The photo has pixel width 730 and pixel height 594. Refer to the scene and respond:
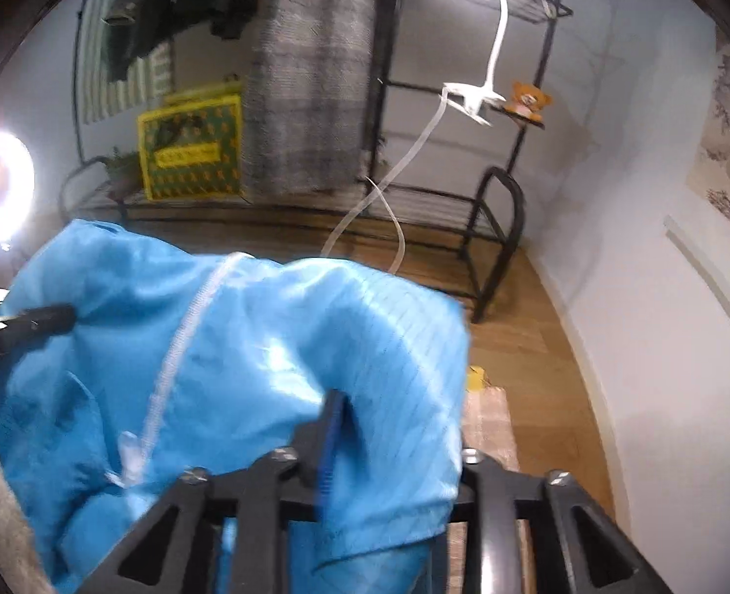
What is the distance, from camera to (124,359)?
0.128 metres

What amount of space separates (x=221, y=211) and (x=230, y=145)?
465 mm

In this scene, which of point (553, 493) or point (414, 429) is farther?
point (414, 429)

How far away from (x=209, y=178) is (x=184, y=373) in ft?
2.414

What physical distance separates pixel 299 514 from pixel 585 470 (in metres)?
0.811

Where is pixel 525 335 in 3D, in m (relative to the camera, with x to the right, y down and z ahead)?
(0.488, 0.113, 0.819)

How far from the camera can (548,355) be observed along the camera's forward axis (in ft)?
2.536

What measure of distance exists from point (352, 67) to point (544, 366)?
2.971 ft

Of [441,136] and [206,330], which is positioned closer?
[206,330]

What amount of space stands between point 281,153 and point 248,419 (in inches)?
22.46

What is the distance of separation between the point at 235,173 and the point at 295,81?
0.307m

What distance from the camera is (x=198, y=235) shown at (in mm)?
922

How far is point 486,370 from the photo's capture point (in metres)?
0.705

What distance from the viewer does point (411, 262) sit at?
0.999 meters

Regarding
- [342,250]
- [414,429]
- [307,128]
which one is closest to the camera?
[414,429]

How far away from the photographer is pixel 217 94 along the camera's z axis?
54.5cm

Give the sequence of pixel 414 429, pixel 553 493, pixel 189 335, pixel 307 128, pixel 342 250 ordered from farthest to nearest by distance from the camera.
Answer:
pixel 342 250, pixel 307 128, pixel 189 335, pixel 414 429, pixel 553 493

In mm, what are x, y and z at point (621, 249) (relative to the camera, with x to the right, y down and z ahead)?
(700, -147, 594)

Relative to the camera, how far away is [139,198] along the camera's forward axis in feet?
2.478

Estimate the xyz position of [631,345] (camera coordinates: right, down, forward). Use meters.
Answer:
(0.678, 0.109, 0.530)

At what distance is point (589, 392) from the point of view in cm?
67.6

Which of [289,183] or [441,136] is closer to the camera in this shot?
[289,183]

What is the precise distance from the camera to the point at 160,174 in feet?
2.170
